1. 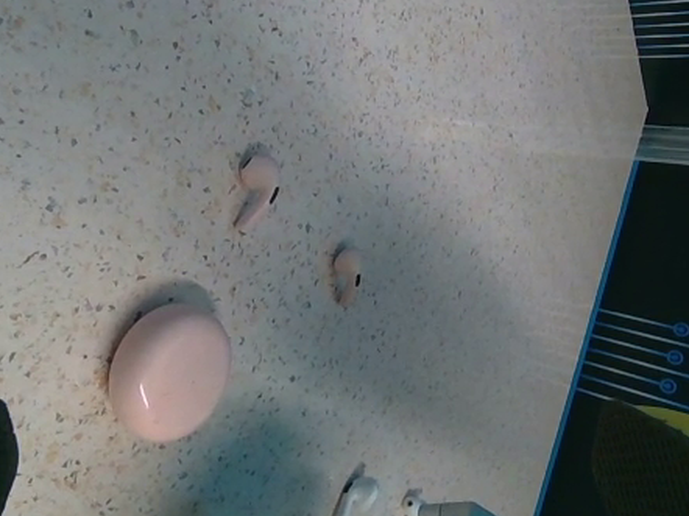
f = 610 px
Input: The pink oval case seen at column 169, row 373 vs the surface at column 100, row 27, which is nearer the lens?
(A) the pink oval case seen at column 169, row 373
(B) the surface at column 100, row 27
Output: (B) the surface at column 100, row 27
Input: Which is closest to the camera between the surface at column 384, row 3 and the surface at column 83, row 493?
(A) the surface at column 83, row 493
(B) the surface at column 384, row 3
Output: (A) the surface at column 83, row 493
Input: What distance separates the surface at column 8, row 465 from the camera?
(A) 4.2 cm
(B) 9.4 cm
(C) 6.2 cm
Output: (B) 9.4 cm
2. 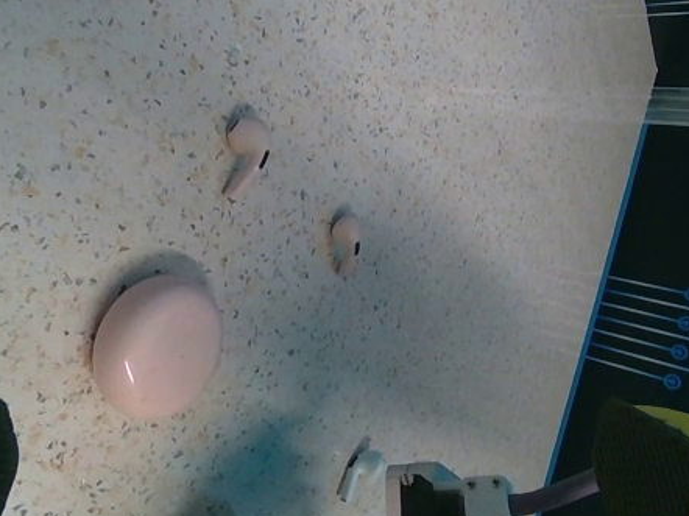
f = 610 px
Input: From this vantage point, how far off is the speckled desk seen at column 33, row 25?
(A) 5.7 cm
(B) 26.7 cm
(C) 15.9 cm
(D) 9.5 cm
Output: (C) 15.9 cm
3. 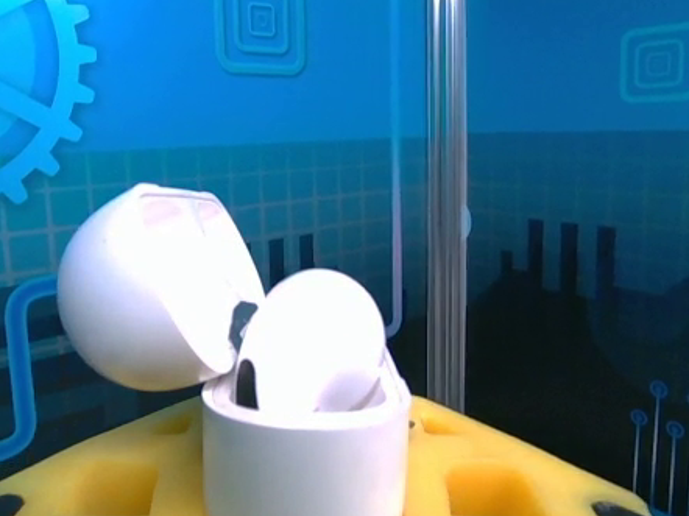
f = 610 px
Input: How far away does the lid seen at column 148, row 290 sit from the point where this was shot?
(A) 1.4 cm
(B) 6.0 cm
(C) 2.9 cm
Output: (B) 6.0 cm
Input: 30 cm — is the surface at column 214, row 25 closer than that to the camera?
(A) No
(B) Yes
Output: (A) No
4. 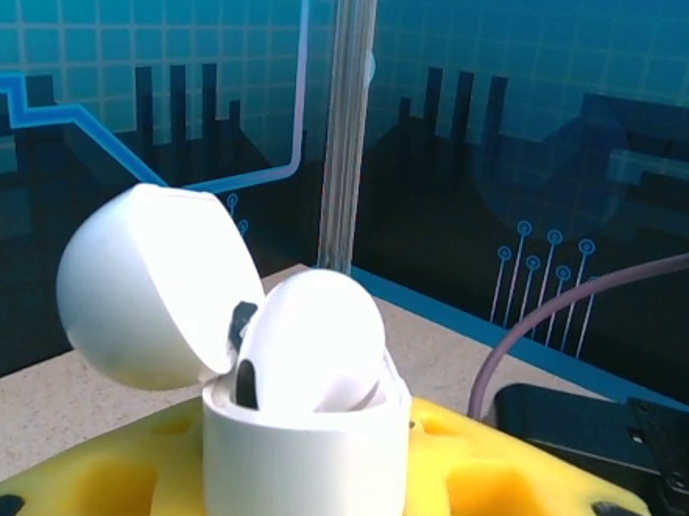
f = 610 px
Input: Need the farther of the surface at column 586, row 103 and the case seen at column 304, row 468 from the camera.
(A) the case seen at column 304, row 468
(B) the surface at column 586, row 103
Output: (B) the surface at column 586, row 103
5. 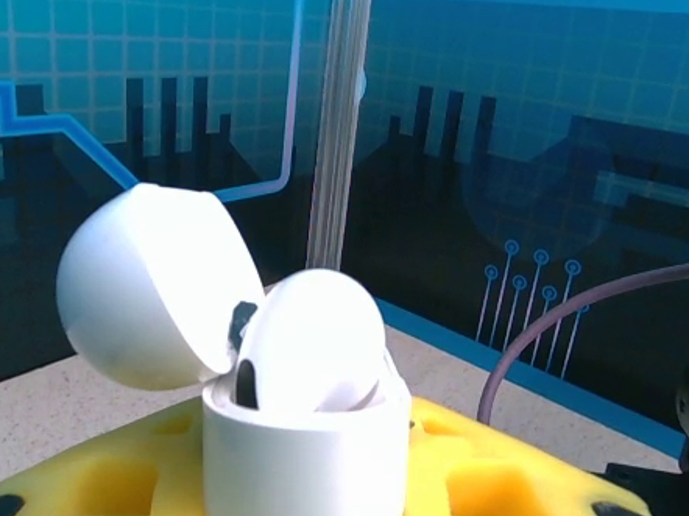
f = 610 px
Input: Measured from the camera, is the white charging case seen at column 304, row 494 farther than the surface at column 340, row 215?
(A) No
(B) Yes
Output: (A) No
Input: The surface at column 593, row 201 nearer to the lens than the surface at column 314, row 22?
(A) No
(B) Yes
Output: (B) Yes
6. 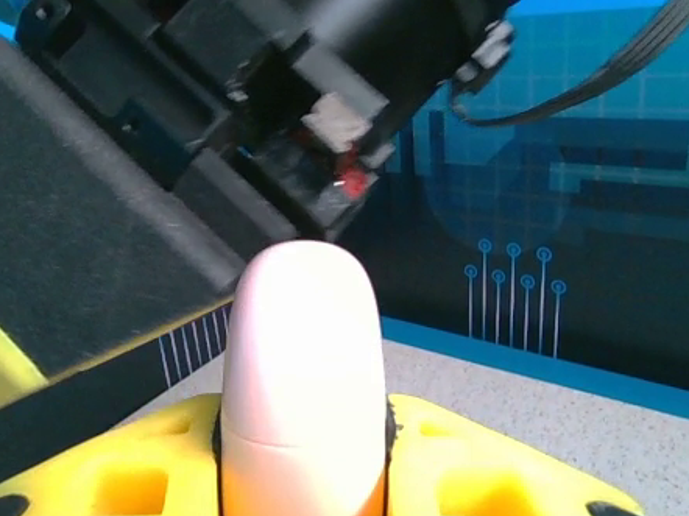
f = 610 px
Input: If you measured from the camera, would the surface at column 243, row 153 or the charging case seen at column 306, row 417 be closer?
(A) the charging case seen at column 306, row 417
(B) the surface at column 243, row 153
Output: (A) the charging case seen at column 306, row 417
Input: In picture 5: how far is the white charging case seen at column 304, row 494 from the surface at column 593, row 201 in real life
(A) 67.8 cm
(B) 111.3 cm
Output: (A) 67.8 cm
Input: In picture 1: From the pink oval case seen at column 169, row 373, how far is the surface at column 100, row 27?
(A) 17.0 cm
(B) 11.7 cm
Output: (B) 11.7 cm
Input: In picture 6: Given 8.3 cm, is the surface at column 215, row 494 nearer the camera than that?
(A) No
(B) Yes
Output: (B) Yes
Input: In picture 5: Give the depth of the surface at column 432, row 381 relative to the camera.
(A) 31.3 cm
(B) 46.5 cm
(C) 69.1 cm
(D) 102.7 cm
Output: (C) 69.1 cm
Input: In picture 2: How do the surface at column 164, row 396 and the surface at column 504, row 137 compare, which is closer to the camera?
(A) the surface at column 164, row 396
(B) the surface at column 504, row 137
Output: (A) the surface at column 164, row 396
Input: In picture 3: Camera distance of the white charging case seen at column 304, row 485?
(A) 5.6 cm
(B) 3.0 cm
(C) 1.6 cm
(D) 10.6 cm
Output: (A) 5.6 cm
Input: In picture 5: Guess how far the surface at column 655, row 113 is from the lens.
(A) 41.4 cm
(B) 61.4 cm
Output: (B) 61.4 cm
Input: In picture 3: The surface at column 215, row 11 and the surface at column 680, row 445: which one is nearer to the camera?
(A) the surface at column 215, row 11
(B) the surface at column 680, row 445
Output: (A) the surface at column 215, row 11
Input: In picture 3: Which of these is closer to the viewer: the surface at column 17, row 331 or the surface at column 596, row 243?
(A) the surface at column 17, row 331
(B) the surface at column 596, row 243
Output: (A) the surface at column 17, row 331
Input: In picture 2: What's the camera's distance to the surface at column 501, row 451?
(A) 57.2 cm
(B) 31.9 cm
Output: (A) 57.2 cm
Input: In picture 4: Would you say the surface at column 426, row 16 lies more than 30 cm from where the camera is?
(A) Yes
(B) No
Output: (A) Yes
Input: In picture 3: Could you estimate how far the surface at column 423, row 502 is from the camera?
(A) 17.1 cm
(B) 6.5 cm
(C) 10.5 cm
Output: (B) 6.5 cm
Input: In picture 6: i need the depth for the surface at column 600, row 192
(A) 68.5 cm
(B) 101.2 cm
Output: (A) 68.5 cm
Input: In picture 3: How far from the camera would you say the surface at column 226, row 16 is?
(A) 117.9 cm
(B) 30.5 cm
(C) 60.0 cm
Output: (C) 60.0 cm
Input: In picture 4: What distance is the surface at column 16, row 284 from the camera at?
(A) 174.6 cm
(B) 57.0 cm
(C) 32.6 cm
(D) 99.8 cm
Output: (B) 57.0 cm
